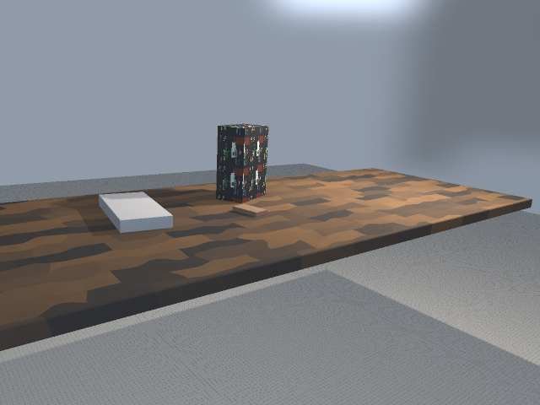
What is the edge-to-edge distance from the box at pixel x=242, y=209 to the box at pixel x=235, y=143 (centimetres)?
4.6 cm

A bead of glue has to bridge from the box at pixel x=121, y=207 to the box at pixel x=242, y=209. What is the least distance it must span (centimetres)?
18.5 cm

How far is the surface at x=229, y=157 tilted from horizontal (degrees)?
90 deg

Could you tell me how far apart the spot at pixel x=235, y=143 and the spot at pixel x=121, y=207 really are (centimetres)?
34.7 cm

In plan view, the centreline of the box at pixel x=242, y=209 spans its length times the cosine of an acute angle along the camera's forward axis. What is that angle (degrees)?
51 deg

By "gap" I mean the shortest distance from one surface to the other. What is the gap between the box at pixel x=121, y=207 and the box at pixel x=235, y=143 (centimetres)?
19.4 cm

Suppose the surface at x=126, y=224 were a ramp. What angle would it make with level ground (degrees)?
90 deg

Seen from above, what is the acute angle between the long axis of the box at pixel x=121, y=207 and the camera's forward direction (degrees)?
31 deg

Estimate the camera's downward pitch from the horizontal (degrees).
14 deg

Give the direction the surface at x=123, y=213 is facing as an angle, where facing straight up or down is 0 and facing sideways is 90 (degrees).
0 deg

